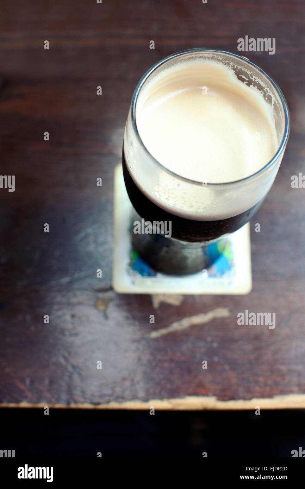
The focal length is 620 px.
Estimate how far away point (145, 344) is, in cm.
42.2
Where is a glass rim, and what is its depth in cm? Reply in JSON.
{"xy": [235, 56], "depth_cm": 33.8}
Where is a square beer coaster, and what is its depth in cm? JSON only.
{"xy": [162, 283], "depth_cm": 42.7}
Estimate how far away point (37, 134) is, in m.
0.443
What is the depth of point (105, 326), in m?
0.423
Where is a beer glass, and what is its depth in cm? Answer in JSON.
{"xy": [169, 185], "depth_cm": 30.8}
